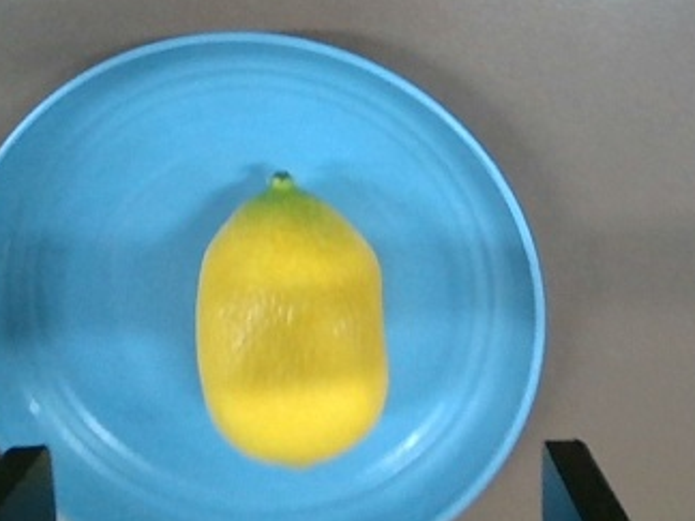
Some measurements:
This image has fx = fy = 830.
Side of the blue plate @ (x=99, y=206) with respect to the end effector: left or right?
Left

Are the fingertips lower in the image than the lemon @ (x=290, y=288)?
Yes

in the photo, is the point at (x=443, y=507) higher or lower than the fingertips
Lower

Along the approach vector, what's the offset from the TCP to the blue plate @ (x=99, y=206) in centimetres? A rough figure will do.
12 cm

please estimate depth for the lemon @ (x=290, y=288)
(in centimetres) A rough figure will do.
23 cm

